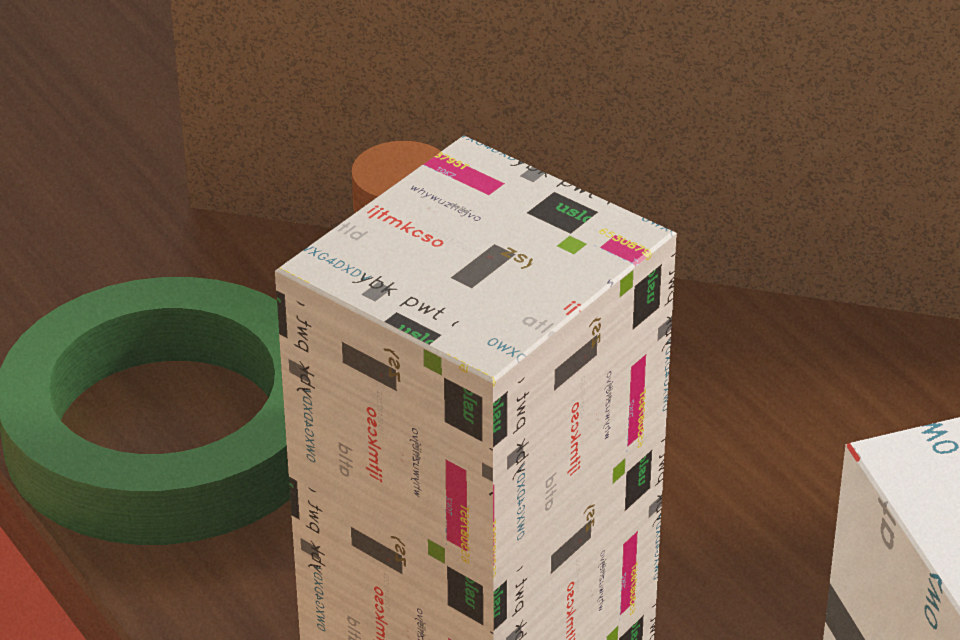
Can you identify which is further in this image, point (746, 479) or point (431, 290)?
point (746, 479)

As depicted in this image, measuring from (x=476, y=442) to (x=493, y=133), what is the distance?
1.105 feet

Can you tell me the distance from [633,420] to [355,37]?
30.1cm

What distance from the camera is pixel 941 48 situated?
2.826 feet

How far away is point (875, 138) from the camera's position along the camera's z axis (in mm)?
890

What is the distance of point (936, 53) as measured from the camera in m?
0.86

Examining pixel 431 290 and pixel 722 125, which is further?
pixel 722 125

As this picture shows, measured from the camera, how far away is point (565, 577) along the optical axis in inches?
26.02

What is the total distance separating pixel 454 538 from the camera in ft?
2.07

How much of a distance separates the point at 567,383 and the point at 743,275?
0.33 m

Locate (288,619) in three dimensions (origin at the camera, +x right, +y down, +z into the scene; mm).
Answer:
(-60, 95, 814)

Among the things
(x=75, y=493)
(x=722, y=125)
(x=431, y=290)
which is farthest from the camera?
(x=722, y=125)

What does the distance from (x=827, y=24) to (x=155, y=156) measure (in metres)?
0.28

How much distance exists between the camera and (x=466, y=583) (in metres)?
0.64

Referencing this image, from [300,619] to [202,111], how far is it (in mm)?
306

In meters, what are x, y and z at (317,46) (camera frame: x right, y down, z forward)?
(-0.058, -0.098, 0.922)

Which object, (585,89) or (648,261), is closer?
(648,261)

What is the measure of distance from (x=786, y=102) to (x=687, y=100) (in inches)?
1.37

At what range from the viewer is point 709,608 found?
2.680 ft

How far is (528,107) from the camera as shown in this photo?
917mm

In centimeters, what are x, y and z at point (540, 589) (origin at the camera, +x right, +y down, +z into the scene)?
(1.5, 6.8, 65.2)

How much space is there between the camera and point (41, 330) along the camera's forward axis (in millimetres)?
888

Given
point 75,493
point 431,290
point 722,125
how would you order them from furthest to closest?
1. point 722,125
2. point 75,493
3. point 431,290
